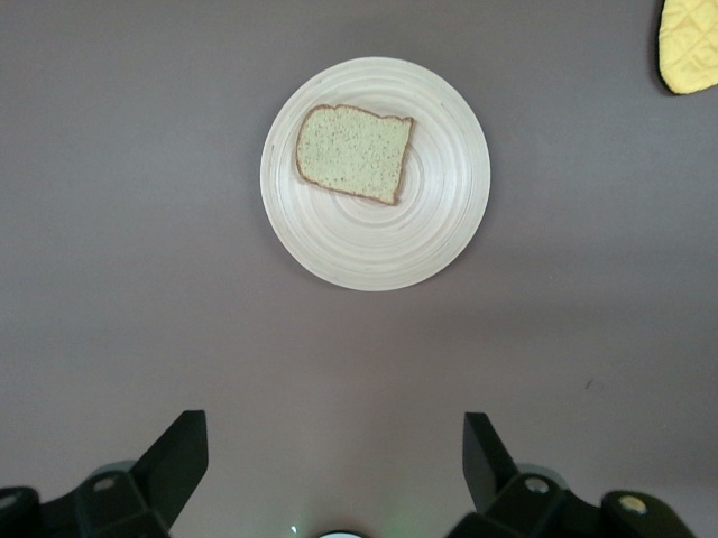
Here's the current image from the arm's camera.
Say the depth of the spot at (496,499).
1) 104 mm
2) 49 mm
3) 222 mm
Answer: 1
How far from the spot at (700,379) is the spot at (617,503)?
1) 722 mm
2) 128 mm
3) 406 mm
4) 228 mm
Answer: 1
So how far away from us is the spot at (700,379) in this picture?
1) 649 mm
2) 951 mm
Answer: 1
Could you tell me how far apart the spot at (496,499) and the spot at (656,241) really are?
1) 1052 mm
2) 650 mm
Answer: 2
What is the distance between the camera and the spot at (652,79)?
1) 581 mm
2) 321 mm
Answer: 1
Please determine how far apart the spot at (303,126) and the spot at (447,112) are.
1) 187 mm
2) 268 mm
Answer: 1
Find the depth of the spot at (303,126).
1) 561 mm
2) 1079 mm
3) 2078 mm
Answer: 1
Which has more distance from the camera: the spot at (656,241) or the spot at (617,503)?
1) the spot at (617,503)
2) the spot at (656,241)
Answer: 2
